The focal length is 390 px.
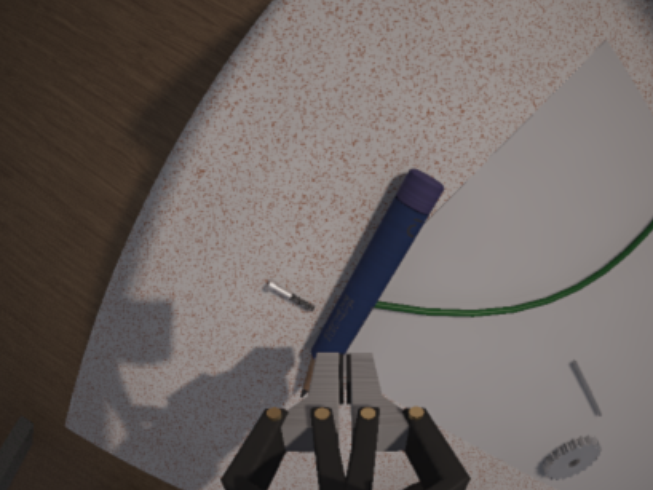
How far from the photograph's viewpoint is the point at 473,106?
0.507ft

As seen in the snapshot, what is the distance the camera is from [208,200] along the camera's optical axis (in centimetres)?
17.8

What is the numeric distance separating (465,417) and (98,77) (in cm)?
89.3

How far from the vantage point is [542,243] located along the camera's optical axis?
17.9 centimetres

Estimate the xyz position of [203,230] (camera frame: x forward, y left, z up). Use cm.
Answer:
(18.4, 6.0, 0.8)

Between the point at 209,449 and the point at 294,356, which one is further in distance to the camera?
the point at 209,449

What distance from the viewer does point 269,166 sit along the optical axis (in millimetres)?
171

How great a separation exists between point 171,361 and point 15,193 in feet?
3.158

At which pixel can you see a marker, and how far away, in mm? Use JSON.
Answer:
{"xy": [377, 264], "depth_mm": 170}

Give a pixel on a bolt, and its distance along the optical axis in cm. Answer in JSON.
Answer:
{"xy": [289, 296], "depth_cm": 19.3}

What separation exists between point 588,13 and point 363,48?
0.108m

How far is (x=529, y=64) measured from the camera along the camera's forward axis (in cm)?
14.4

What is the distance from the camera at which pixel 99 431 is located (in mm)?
262

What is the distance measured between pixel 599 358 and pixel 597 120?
0.523ft

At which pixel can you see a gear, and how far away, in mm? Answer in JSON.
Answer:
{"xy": [569, 452], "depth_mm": 241}

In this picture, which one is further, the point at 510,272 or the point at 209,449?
the point at 209,449

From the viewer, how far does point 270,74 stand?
153mm

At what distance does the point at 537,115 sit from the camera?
153 mm

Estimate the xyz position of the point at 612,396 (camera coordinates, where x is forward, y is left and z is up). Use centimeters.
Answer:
(22.6, -22.1, -11.0)
